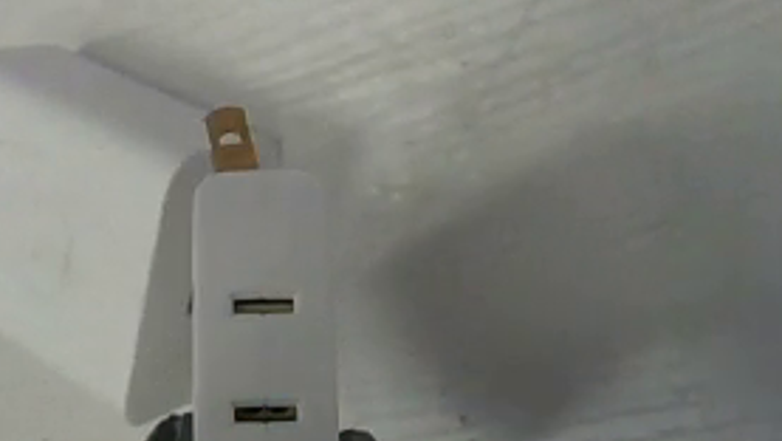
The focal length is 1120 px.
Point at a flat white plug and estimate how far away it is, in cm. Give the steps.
Pixel: (266, 332)
Endpoints: (193, 398), (337, 398)
Span in the image = 337 - 193 = 144 px
Physical span ~ 1.6 cm
Depth = focal length * physical span / span in the image = 1120 * 1.6 / 144 = 12.4 cm
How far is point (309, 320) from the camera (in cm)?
12.8
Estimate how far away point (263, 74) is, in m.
0.20
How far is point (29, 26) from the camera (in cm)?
23.4
